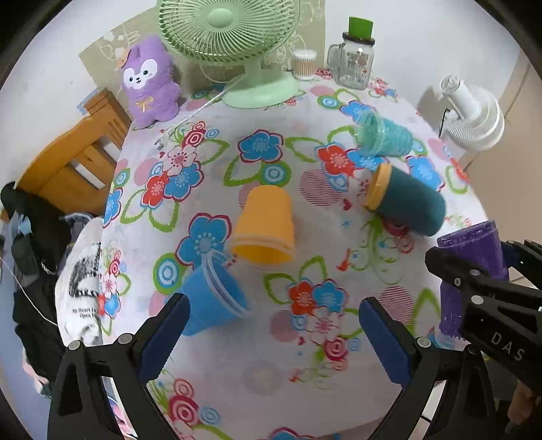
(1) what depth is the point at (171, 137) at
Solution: Around 14.1 in.
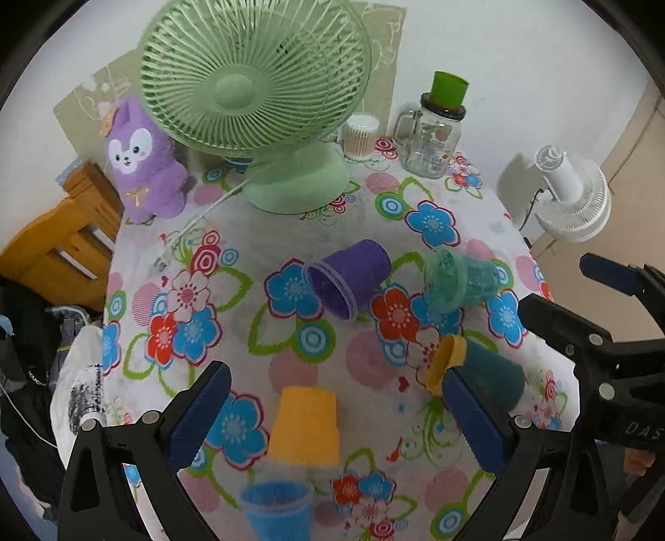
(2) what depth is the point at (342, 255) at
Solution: Around 10.2 in.
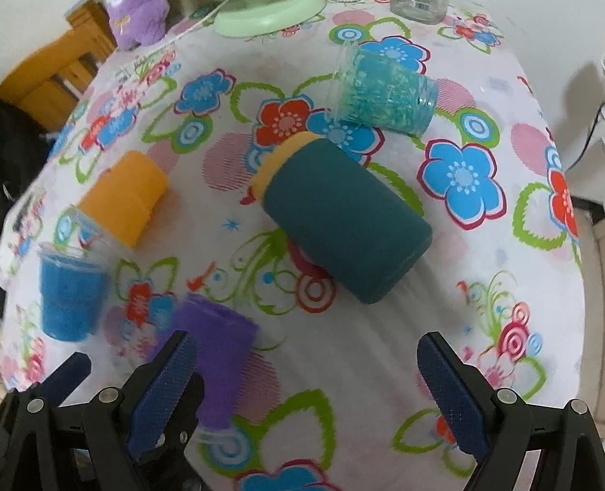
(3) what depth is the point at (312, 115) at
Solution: Around 10.0 in.
